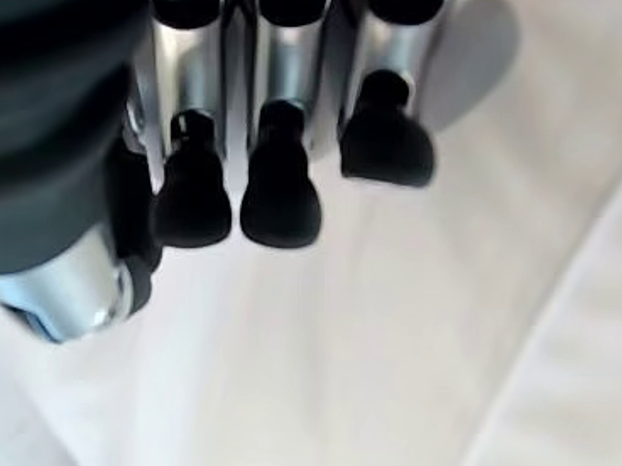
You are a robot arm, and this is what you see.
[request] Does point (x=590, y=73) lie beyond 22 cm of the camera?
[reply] no
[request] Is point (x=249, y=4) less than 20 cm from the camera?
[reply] yes
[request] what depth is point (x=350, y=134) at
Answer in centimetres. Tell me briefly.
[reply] The camera is separated from point (x=350, y=134) by 11 cm.
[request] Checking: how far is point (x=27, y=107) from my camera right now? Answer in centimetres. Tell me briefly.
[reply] From where the picture was taken, point (x=27, y=107) is about 6 cm away.
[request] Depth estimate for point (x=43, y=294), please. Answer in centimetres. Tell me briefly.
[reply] From the lens, point (x=43, y=294) is about 9 cm away.
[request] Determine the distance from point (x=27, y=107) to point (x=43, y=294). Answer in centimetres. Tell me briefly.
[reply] Point (x=43, y=294) lies at a distance from point (x=27, y=107) of about 5 cm.
